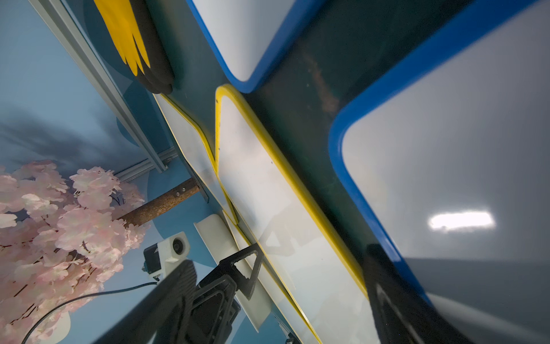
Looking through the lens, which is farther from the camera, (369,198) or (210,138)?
(210,138)

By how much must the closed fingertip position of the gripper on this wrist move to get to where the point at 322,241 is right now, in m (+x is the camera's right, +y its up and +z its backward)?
(0.028, 0.007, -0.020)

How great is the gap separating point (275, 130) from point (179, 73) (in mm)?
169

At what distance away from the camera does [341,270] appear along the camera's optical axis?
0.378 feet

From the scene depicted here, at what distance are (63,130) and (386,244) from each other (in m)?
0.714

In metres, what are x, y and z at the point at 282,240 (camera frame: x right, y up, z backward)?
(0.008, -0.067, -0.179)

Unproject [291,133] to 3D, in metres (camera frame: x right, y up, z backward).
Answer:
(0.009, 0.014, -0.100)

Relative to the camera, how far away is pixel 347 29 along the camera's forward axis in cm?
5.6

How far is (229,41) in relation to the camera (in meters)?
0.099

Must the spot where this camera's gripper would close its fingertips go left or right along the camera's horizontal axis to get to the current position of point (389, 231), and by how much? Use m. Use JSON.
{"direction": "right", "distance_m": 0.044}

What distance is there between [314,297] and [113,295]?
0.816 metres

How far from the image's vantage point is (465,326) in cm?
6.9

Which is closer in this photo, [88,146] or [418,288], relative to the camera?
[418,288]

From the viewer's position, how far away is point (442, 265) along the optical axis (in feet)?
0.212

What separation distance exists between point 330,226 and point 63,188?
676mm

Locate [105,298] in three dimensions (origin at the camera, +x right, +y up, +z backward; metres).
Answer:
(-0.572, -0.426, -0.652)

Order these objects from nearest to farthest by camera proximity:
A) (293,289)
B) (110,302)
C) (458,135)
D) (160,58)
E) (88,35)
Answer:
(458,135) → (160,58) → (293,289) → (88,35) → (110,302)

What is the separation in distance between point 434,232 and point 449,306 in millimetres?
32

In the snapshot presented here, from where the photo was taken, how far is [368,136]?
0.065 meters

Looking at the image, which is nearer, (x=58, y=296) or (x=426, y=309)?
(x=426, y=309)

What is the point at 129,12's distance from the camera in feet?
0.604

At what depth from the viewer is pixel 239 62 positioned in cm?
10.1

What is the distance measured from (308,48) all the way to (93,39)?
0.466 meters

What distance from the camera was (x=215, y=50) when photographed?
113 millimetres

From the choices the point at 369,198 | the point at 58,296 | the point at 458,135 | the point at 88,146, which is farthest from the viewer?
the point at 88,146

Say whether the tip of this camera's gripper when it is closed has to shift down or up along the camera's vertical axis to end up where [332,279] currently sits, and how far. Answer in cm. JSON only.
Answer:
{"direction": "down", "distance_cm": 2.4}

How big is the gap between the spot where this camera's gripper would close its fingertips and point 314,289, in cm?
10.5
